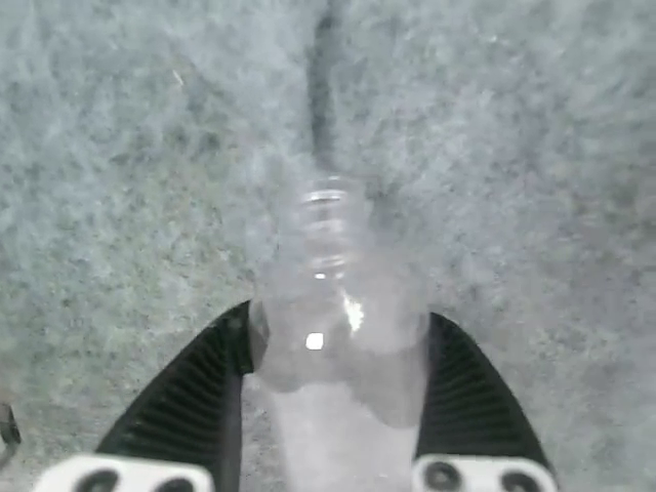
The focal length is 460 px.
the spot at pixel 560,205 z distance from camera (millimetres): 116
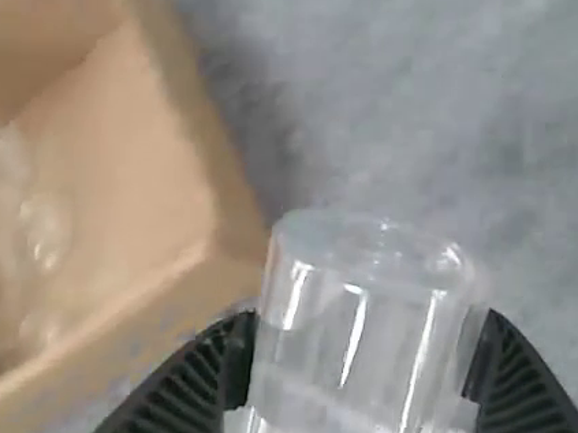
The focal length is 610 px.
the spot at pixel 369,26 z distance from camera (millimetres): 248
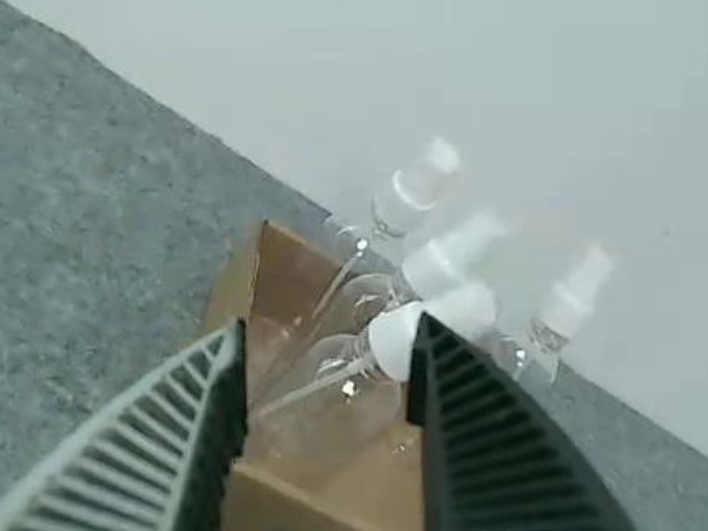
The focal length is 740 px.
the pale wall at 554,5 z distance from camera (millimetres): 457
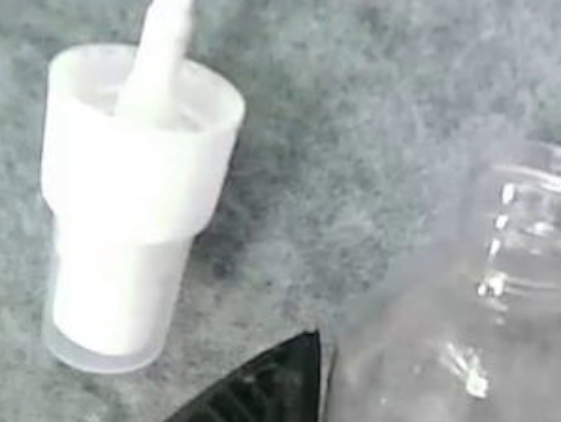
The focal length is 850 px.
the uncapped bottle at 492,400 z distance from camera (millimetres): 136
